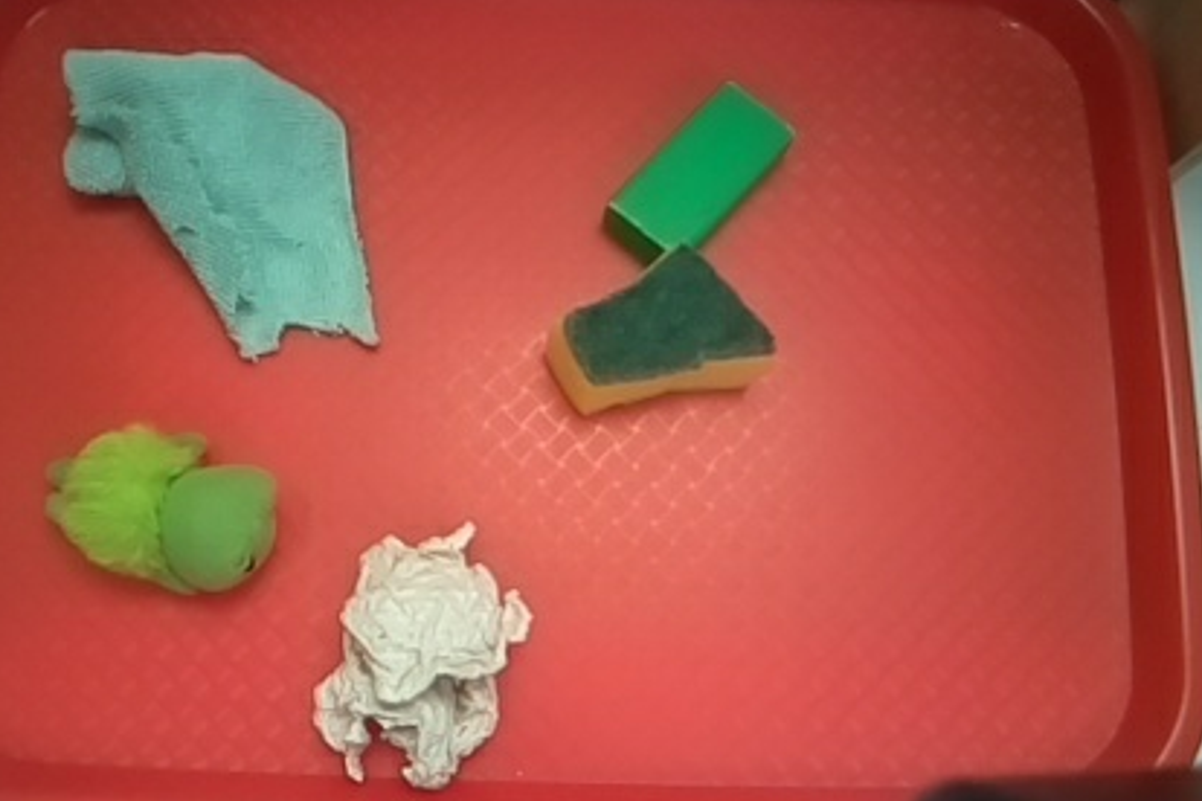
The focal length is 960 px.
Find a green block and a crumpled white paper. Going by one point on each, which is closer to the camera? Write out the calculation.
Green block: at (698, 166), depth ≈ 28.6 cm
Crumpled white paper: at (419, 654), depth ≈ 25.2 cm
Comparison: 25.2 < 28.6
Answer: crumpled white paper
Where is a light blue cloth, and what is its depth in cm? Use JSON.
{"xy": [227, 184], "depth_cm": 28.7}
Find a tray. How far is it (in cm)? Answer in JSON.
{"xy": [927, 674], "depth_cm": 28.0}
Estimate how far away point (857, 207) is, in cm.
29.7
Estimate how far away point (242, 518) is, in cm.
25.9
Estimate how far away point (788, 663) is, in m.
0.28
